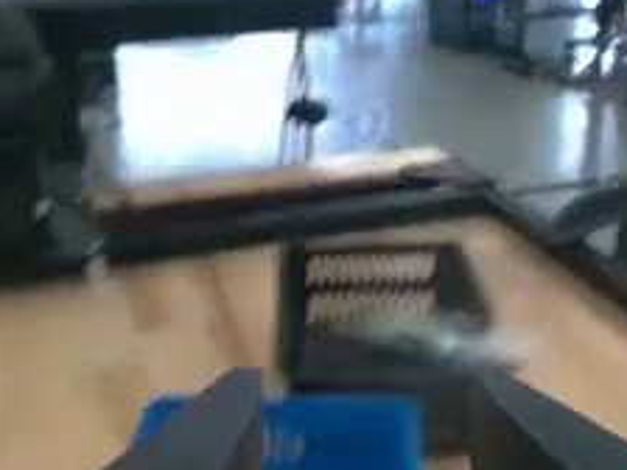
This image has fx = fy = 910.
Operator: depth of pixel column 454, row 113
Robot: 4.08 meters
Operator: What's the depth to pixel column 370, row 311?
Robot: 0.55 meters
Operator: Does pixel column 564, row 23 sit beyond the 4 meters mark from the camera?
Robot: Yes
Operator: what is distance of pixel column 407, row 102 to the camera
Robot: 4.24 meters
